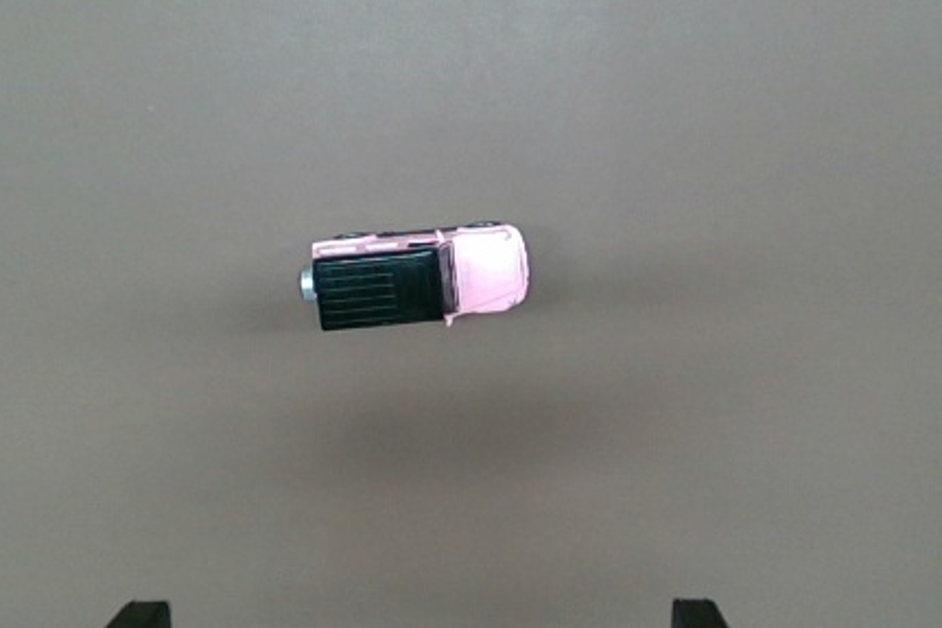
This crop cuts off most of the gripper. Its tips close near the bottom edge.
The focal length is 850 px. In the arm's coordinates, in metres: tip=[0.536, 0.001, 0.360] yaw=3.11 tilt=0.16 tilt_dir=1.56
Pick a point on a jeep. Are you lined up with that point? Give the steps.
Jeep: at (420, 276)
Going straight down, the gripper lands at: (455, 266)
Offset right in the image ≈ -0.020 m
Offset up in the image ≈ -0.004 m
Image right, in the arm's axes = (cos(yaw), sin(yaw)) = (cos(3.11), sin(3.11)) = (-1.000, 0.032)
Image up, in the arm's axes = (-sin(yaw), cos(yaw)) = (-0.032, -1.000)
Move = offset right · image right + offset up · image up = -0.020 · (-1.000, 0.032) + (-0.004) · (-0.032, -1.000) = (0.020, 0.003) m
New position = tip + move = (0.536, 0.001) + (0.020, 0.003) = (0.556, 0.004) m
Distance to move = √(0.020² + 0.003²) = 0.02022 m
Lined up (within 0.02 m)? 0.02022 ≥ 0.02, so no
